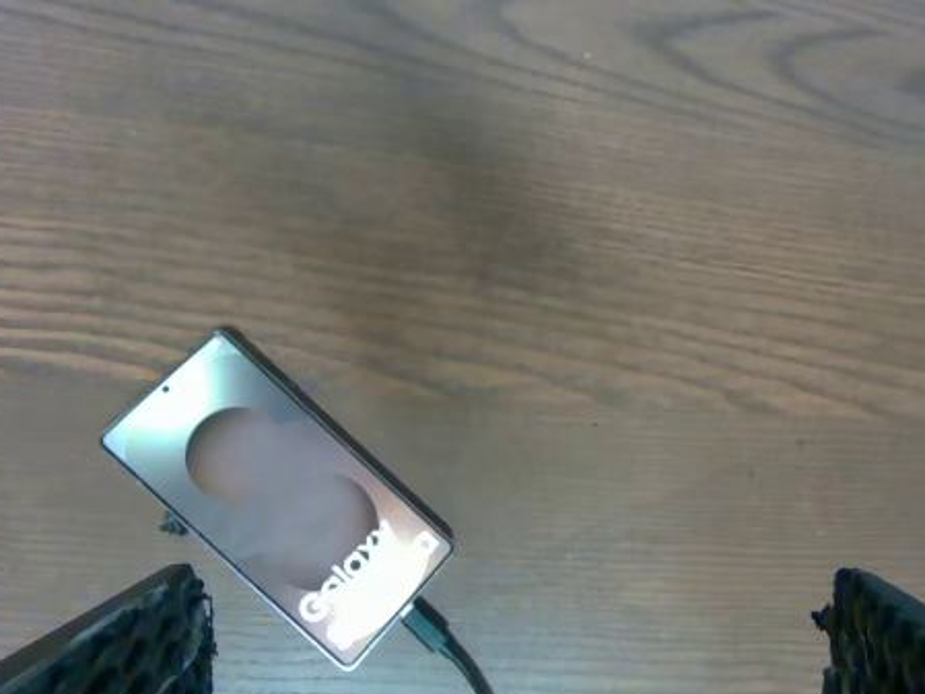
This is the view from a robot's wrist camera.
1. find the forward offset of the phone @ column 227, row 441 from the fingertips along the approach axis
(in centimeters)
20.9
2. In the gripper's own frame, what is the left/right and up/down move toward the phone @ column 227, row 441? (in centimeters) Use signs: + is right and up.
(-15.2, -10.4)
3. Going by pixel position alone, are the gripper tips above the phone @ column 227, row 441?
no
